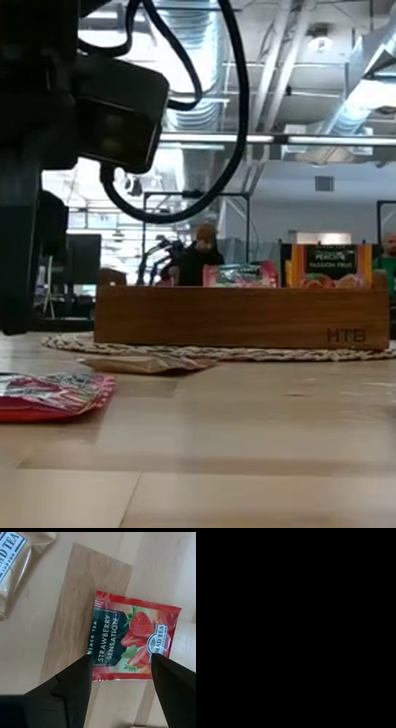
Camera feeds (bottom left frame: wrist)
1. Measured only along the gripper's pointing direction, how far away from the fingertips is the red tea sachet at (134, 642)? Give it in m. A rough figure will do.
About 0.03 metres.
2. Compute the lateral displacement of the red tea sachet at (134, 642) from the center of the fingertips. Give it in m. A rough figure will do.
Right by 0.01 metres.
